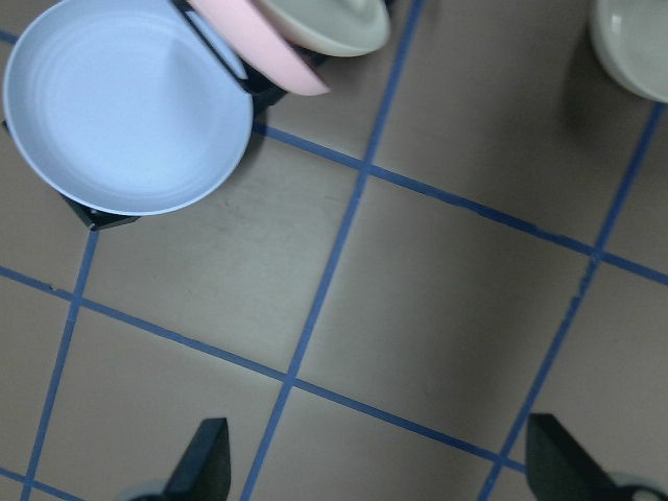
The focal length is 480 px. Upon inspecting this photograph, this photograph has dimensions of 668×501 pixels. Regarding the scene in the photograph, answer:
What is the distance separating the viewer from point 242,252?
50.7cm

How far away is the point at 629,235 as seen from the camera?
18.94 inches

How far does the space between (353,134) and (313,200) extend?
77 mm

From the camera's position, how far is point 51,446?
559mm

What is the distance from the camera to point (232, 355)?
0.53 m

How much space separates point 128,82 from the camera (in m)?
0.46

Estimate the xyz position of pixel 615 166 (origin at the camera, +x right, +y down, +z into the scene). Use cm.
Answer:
(27.1, -8.4, 47.1)

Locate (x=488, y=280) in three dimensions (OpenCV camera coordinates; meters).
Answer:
(0.156, 0.028, 0.497)

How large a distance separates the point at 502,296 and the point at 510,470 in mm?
197

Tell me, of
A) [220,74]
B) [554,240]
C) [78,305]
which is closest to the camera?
[220,74]

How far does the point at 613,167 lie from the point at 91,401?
60.6cm

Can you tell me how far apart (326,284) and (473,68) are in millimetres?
257

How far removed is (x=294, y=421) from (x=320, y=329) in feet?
0.36

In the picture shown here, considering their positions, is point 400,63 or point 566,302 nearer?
point 400,63

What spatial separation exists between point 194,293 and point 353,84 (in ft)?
0.89

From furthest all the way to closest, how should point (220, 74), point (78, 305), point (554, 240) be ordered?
point (78, 305), point (554, 240), point (220, 74)

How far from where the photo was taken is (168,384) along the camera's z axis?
537 mm

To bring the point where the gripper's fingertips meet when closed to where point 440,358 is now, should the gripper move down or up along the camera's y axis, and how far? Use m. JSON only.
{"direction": "down", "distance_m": 0.055}

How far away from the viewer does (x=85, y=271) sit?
20.42 inches

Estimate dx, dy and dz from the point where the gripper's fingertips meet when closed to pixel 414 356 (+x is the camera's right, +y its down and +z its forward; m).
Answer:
(0.071, 0.053, 0.355)

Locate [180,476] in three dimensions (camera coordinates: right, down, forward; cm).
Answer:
(-3.7, 5.3, 11.4)

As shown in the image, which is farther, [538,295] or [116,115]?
[538,295]

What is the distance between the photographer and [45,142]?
45.1 centimetres

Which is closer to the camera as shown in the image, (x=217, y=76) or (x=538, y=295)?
(x=217, y=76)

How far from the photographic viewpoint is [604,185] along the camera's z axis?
474mm

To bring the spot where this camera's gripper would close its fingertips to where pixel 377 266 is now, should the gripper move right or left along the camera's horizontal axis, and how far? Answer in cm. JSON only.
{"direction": "right", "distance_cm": 3.0}

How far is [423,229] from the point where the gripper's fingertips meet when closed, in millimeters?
350
